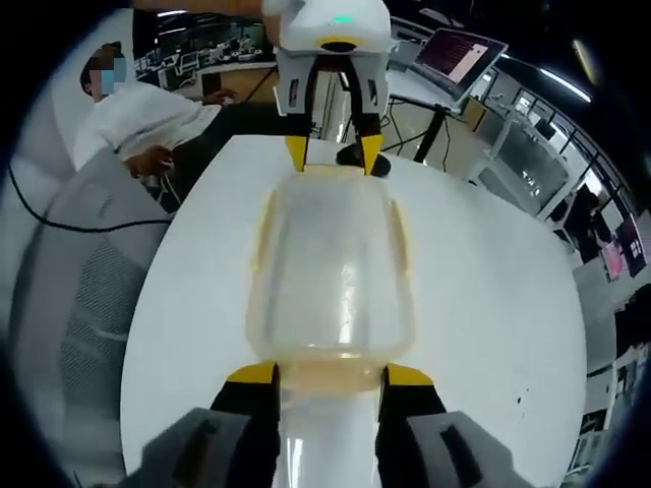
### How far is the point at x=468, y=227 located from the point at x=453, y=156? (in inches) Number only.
86.4

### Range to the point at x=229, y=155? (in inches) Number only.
13.9

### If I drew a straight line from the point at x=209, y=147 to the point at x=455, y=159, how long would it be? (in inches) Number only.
91.4

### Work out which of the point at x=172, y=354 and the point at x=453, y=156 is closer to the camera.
point at x=172, y=354

